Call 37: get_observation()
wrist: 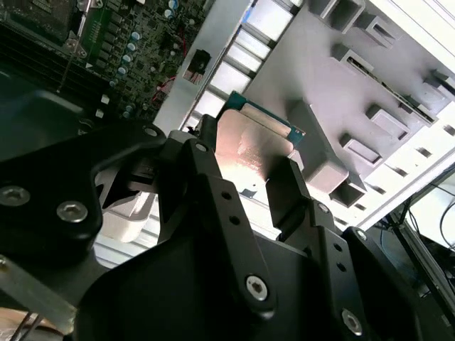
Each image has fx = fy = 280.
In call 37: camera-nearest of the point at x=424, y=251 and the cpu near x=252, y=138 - the cpu near x=252, y=138
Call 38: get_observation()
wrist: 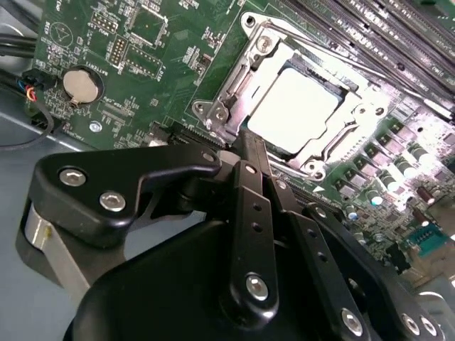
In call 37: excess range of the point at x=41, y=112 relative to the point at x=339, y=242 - 8 in
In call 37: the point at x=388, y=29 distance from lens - 11 in
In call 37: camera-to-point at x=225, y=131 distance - 6 in
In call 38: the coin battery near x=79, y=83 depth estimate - 6 in
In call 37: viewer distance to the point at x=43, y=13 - 11 in
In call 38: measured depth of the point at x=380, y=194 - 8 in
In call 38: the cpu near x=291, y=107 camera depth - 6 in
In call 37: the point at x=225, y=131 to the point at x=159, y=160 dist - 2 in
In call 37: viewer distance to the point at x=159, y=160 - 4 in
